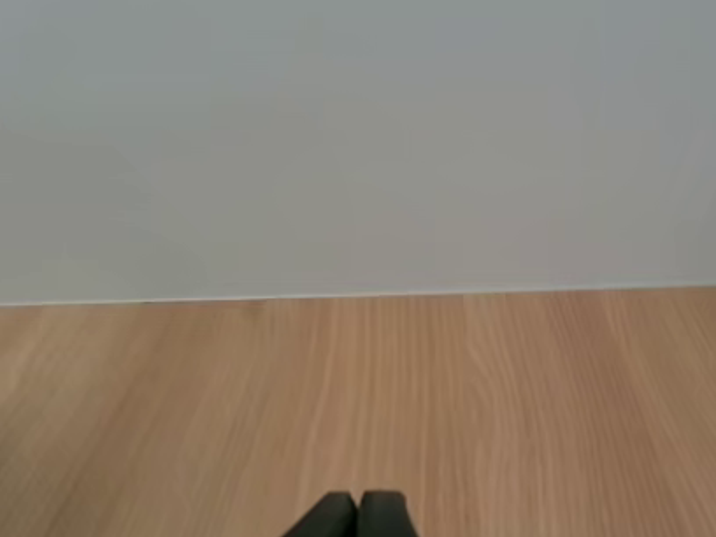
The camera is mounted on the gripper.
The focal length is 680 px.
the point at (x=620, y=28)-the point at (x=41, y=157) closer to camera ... the point at (x=620, y=28)
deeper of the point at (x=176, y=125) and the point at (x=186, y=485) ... the point at (x=176, y=125)
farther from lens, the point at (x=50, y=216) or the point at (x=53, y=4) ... the point at (x=50, y=216)
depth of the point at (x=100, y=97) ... 15.1 inches
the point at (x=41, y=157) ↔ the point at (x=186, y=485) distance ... 8.2 inches
